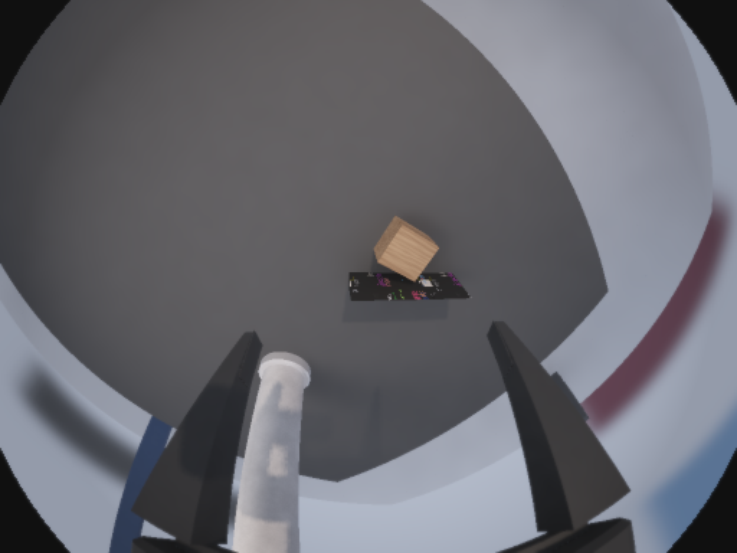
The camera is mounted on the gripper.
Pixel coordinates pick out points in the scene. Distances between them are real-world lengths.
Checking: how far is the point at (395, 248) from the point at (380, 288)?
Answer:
0.052 meters.
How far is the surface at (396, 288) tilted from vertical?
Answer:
0 deg.
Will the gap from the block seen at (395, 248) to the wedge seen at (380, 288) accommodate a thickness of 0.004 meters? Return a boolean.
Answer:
True
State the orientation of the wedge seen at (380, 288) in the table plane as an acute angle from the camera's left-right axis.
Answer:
3 deg.
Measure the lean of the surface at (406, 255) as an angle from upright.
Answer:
90 deg.
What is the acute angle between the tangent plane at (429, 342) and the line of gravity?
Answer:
90 deg.
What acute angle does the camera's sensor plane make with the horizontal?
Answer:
29 deg.
